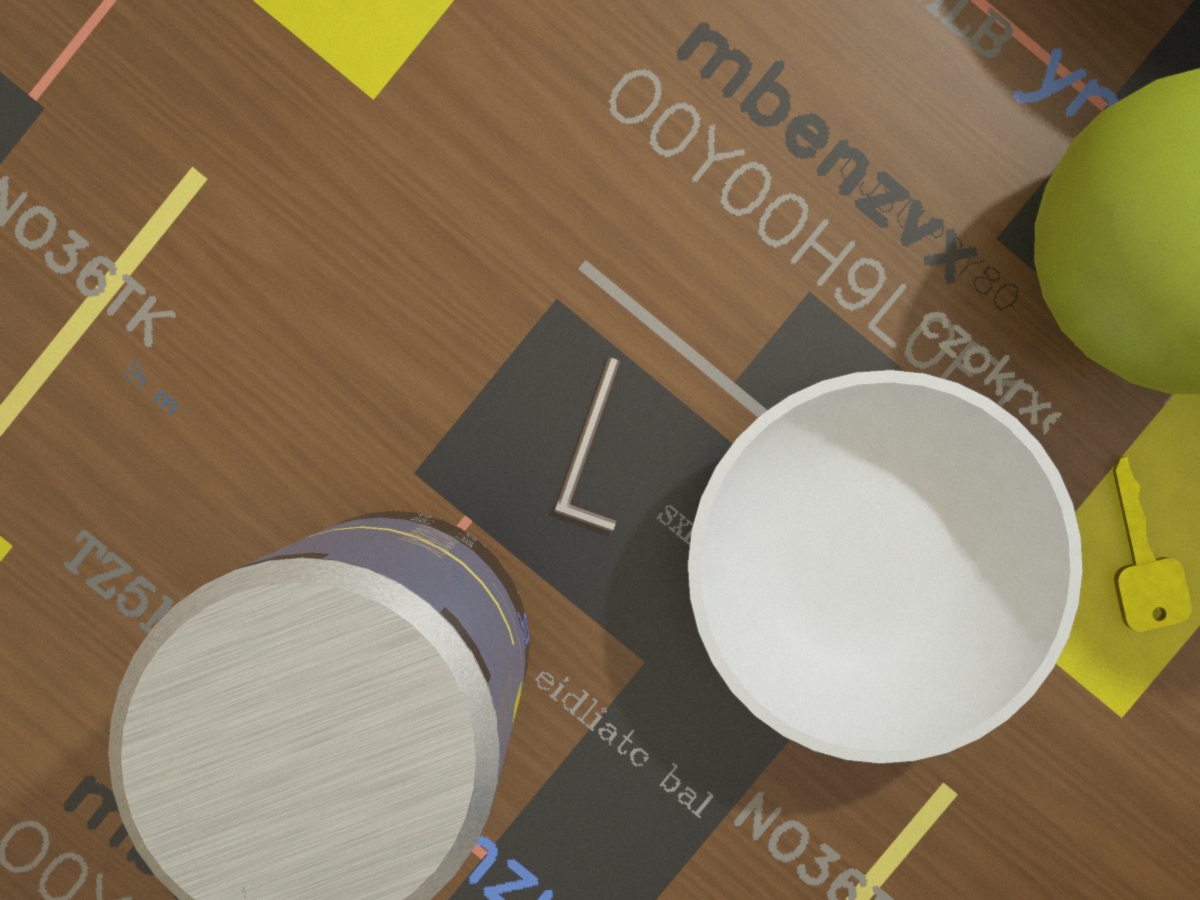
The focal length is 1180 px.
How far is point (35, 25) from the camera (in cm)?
32.2
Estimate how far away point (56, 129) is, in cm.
32.3
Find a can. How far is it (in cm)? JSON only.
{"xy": [324, 717], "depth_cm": 21.9}
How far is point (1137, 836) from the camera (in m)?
0.332
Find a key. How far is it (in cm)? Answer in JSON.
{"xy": [1146, 571], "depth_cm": 32.6}
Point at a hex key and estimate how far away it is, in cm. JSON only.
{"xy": [583, 452], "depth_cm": 32.4}
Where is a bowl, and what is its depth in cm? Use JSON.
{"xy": [885, 566], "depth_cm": 32.4}
